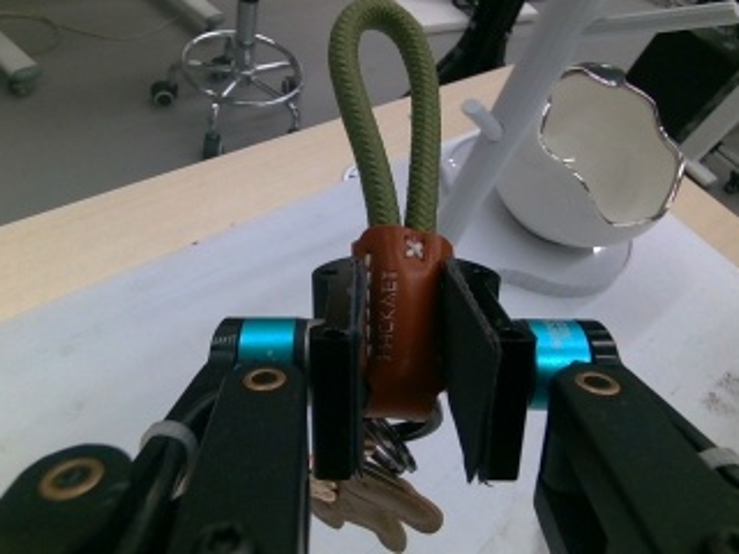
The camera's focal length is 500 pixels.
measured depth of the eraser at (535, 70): Not in this picture.
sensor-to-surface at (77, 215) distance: 0.327 meters.
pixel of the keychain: (400, 335)
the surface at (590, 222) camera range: 0.334 meters.
